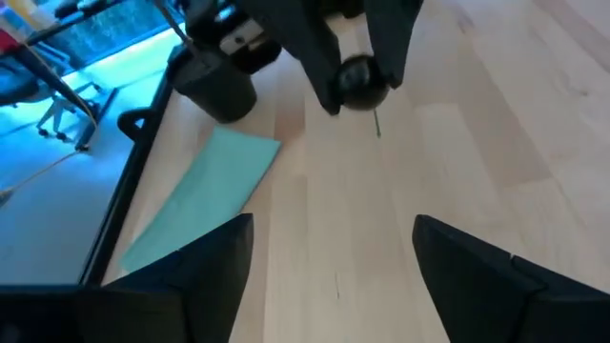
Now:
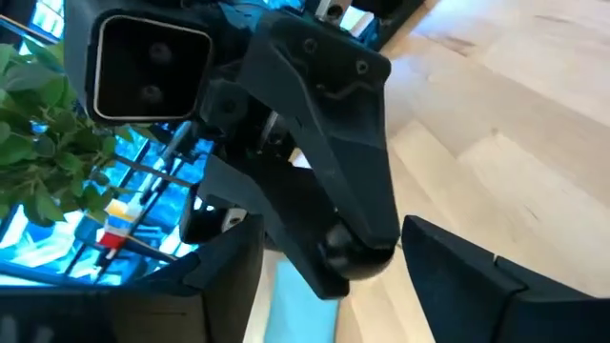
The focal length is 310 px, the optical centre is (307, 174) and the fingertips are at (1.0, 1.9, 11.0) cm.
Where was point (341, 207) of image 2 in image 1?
[377, 48]
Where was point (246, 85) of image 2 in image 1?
out of view
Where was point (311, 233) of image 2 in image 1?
[328, 62]
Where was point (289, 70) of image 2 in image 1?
out of view
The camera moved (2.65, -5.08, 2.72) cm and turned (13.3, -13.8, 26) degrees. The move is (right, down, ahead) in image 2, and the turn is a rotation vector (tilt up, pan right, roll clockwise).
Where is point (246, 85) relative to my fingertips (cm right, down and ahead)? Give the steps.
Match in image 1: out of view, so can't triangulate
Estimated depth ~ 11.8 cm
Right of the camera = (x - centre x) * depth / focal length = (246 - 307) * 11.8 / 310 = -2.3 cm
Down from the camera = (y - centre y) * depth / focal length = (85 - 174) * 11.8 / 310 = -3.4 cm
From the fingertips = (right, down, depth) - fingertips = (-2.3, -3.4, 11.8) - (1.0, 1.9, 11.0) = (-3.3, -5.3, 0.8) cm
Would closing now pinch that exact spot? no
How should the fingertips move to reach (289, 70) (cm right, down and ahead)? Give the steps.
Match in image 1: out of view, so can't triangulate
Estimated depth ~ 10.6 cm
Right of the camera = (x - centre x) * depth / focal length = (289 - 307) * 10.6 / 310 = -0.6 cm
Down from the camera = (y - centre y) * depth / focal length = (70 - 174) * 10.6 / 310 = -3.6 cm
From the fingertips = (right, down, depth) - fingertips = (-0.6, -3.6, 10.6) - (1.0, 1.9, 11.0) = (-1.6, -5.5, -0.4) cm
Would closing now pinch that exact spot? no
